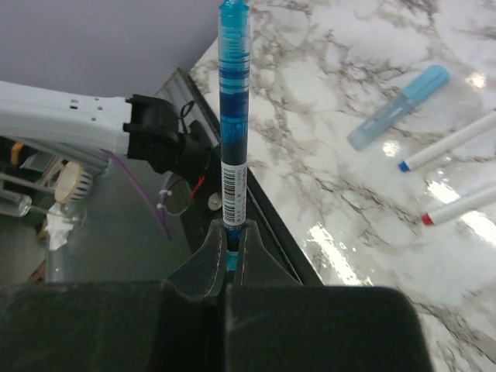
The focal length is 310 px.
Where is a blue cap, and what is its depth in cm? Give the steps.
Pixel: (435, 77)
Edges: (419, 76), (433, 92)
Size in pixels = √((433 − 419)² + (92 − 76)²) = 21 px
True size ≈ 2.2 cm
Depth = focal length × true size ÷ size in pixels = 310 × 2.2 ÷ 21 = 32.5 cm
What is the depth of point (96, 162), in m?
0.724
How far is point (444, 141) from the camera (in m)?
0.290
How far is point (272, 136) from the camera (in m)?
0.443
